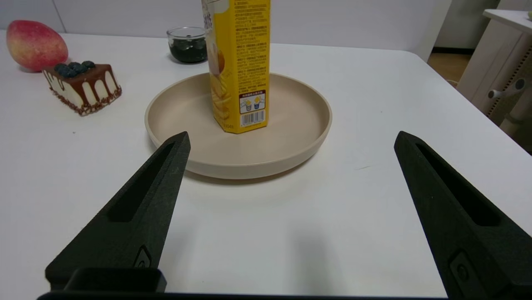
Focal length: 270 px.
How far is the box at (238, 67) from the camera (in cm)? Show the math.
Real span ≈ 6.4 cm
Edge pixels: (209, 67), (269, 67)
Span in the image = 269 − 209 = 60 px
Distance from the camera = focal length × real span ÷ span in the image = 270 × 6.4 ÷ 60 = 28.8 cm
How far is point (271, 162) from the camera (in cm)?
25.0
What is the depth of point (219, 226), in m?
0.231
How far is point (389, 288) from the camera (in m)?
0.196
